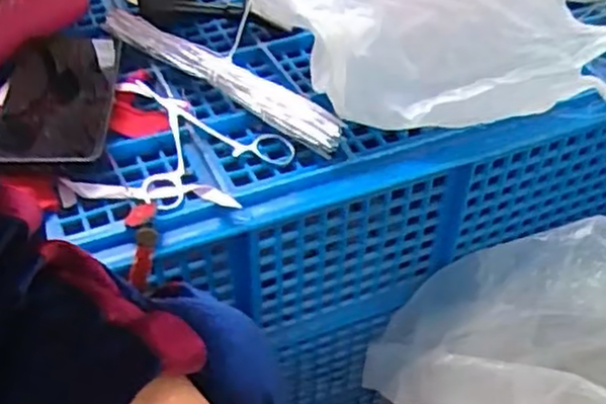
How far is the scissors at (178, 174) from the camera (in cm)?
55.0
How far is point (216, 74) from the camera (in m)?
0.57
